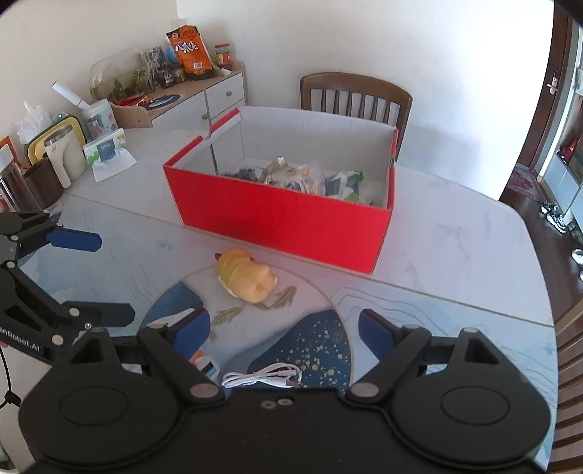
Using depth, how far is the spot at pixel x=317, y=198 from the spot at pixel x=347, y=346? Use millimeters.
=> 146 mm
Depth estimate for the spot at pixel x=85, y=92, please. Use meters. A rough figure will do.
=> 0.59 m
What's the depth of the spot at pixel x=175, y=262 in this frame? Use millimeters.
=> 321 mm
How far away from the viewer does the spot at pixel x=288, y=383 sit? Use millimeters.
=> 221 mm
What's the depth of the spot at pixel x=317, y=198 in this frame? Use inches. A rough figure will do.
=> 10 in
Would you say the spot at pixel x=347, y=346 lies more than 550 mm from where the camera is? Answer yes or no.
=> No
